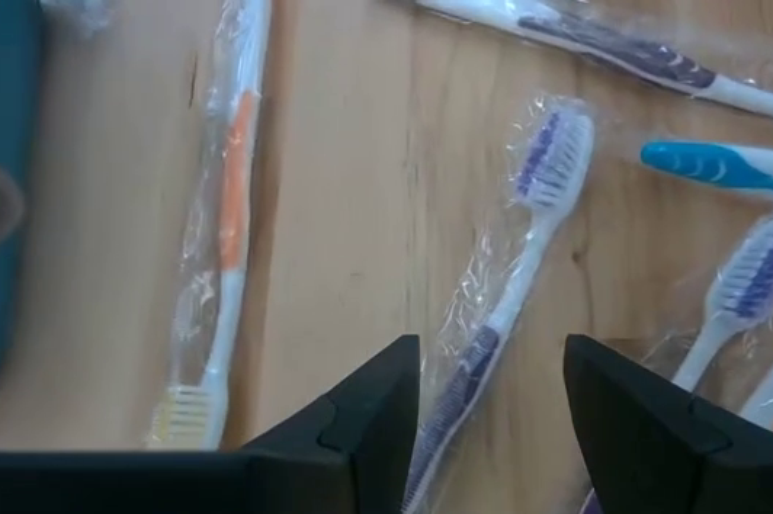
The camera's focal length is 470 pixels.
> The white toothbrush at x=747, y=292 sits on which side of the fingers, left or right?
right
> Given the wrist camera frame, should the end effector be moved up or down to point directly at the teal bin at x=23, y=95?
up
> Sideways move to line up with the teal bin at x=23, y=95, please.
169 millimeters left
> If we only count the gripper's forward direction, how far is the teal bin at x=23, y=95 from the fingertips?
85 millimeters
> What's the end-effector-frame vertical offset between the gripper's line and the white toothbrush at x=747, y=292?
6 millimeters up
